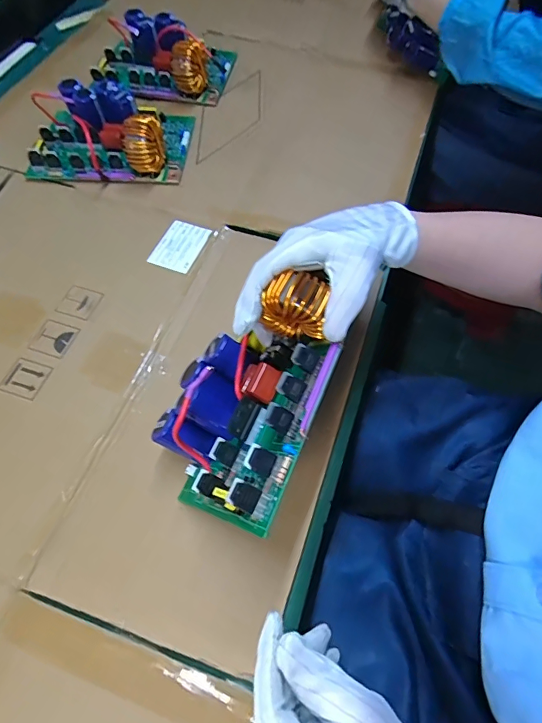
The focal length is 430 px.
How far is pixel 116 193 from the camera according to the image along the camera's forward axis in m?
0.550

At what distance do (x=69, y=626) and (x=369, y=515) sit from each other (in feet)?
0.971

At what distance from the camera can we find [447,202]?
830mm

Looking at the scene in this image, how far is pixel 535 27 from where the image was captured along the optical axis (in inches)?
17.75

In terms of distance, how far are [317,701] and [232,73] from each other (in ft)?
2.468

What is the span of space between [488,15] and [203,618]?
0.669 m

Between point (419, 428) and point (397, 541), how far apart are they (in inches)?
4.56

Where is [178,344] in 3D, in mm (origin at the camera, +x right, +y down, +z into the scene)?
(-94, -20, 455)

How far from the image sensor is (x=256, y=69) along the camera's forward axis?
0.641 metres

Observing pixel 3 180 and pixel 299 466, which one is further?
pixel 3 180

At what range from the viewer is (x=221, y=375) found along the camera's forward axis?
0.377 meters

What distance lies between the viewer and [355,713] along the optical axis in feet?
0.856

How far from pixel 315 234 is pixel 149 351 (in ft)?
0.730

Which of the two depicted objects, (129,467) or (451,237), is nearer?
(451,237)

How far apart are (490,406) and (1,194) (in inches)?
25.31

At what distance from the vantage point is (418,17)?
21.25 inches

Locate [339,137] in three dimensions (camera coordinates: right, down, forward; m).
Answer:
(0.108, -0.349, 0.635)

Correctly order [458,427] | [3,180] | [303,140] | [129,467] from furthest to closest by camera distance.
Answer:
1. [303,140]
2. [3,180]
3. [458,427]
4. [129,467]

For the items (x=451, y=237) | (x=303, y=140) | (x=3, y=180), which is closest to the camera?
(x=451, y=237)

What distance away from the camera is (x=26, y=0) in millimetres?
692

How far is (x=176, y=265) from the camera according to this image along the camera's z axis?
19.56 inches

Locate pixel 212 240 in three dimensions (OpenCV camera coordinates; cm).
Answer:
(-6.9, -14.6, 51.1)

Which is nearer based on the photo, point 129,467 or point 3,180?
point 129,467
